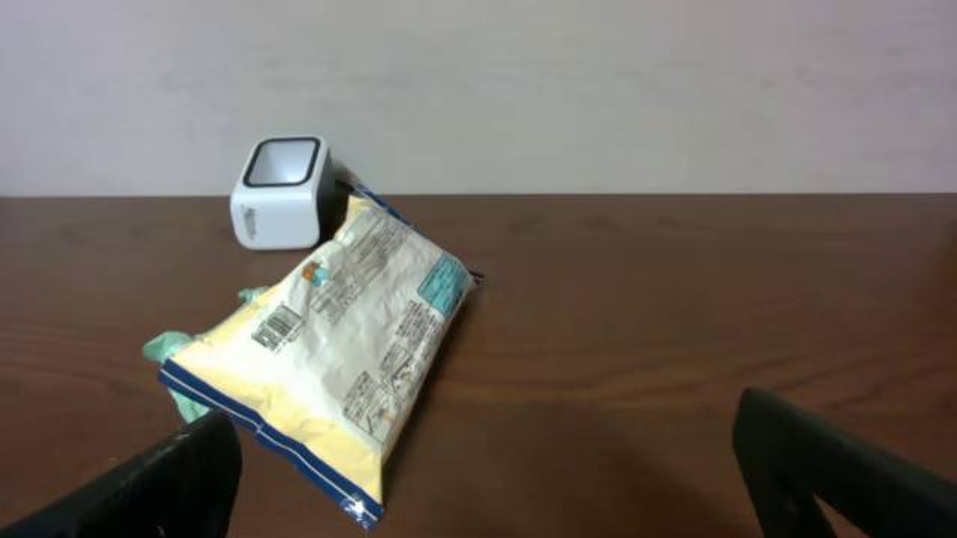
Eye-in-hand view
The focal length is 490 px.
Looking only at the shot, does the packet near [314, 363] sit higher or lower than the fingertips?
In the shot, the packet near [314, 363] appears higher than the fingertips.
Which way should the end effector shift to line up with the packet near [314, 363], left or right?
To line up with the packet near [314, 363], the gripper must shift left.
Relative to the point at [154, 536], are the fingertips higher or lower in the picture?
The fingertips are higher in the picture.
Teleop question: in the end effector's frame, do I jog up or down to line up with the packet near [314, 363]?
To aim directly at the packet near [314, 363], the end effector must shift, in its own frame, down.
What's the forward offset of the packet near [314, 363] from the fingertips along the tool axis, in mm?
Counting only the direction the gripper points, the packet near [314, 363] is ahead of the jaw tips by 142 mm.
